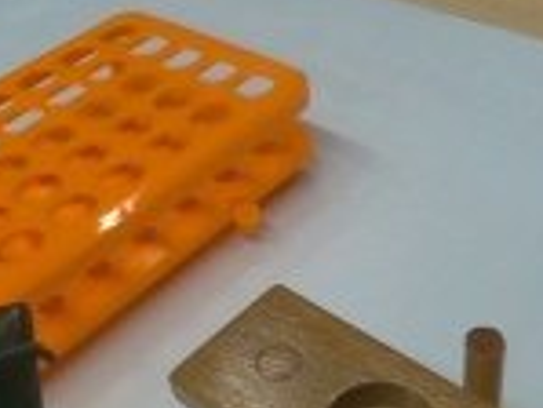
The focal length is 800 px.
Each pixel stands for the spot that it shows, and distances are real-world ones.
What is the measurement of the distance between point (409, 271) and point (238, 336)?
137 mm

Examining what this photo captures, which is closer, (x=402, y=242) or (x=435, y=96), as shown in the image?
(x=402, y=242)

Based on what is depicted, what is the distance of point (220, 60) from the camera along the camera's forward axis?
1.144 ft

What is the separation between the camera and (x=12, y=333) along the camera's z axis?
80 millimetres

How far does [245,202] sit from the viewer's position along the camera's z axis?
32.2cm

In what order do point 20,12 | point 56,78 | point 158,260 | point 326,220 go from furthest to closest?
point 20,12 > point 56,78 > point 326,220 > point 158,260

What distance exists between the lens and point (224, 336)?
0.18m

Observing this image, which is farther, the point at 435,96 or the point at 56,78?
the point at 435,96

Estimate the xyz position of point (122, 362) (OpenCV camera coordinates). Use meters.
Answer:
(-0.054, 0.058, 0.290)

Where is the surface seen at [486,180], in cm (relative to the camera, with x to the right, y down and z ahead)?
(9.2, -1.0, 33.2)

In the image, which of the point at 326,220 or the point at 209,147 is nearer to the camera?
the point at 209,147

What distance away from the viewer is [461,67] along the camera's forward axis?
402mm

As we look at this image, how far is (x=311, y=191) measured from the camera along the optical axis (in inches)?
13.65

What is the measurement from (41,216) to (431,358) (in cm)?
14.4

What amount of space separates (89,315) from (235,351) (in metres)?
0.12

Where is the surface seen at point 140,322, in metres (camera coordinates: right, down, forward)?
(-0.049, 0.046, 0.305)

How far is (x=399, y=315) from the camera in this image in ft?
0.93

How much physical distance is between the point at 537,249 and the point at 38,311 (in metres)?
0.18

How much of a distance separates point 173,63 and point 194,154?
3.97 inches

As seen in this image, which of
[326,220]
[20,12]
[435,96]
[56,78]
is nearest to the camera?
[326,220]

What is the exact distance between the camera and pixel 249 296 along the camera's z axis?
30.4 cm

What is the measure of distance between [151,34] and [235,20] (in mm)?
112

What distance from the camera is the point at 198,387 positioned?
0.547 ft
